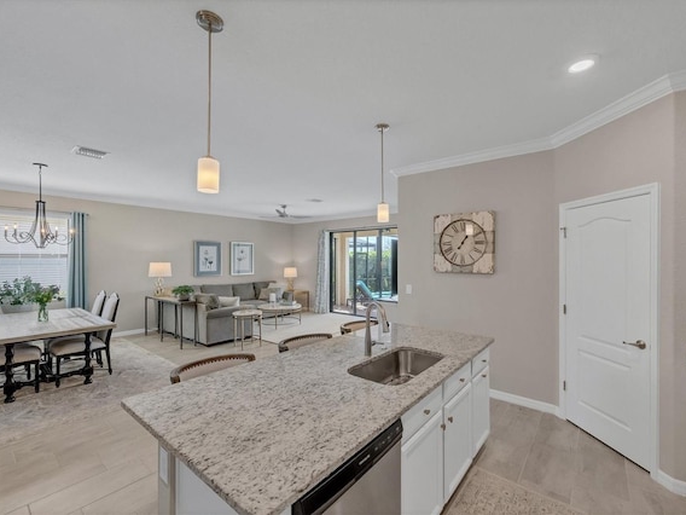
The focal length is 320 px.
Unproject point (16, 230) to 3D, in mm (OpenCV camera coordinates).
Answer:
(-4937, -411, 5052)

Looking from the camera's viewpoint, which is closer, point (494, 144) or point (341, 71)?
point (341, 71)

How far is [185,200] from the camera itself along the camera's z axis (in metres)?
6.57

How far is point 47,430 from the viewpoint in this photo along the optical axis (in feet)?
9.53

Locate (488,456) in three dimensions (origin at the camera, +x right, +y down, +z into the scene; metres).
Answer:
(1.11, 1.51, 2.42)

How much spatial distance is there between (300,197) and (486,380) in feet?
15.5

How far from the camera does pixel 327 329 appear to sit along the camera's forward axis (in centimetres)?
718

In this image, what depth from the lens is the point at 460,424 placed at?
6.55 feet

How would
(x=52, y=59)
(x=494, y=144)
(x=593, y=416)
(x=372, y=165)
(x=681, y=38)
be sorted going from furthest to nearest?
(x=372, y=165) > (x=494, y=144) > (x=593, y=416) > (x=52, y=59) > (x=681, y=38)

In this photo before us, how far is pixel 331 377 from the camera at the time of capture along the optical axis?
5.62 feet

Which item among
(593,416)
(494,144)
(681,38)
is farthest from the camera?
(494,144)

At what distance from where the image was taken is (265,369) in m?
1.86

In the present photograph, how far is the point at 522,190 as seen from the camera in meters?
3.22

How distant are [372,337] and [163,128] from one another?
2614 mm

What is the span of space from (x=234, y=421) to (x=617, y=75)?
291 centimetres

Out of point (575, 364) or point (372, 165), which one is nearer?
point (575, 364)

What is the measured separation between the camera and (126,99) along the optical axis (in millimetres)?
2434

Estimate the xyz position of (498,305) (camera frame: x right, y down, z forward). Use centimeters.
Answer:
(163, 50, 334)

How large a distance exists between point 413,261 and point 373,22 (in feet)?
9.16

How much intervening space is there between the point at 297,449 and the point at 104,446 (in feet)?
8.36

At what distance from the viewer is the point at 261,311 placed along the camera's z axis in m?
6.10

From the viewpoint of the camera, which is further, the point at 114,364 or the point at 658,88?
the point at 114,364

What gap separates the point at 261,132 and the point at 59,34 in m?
1.49
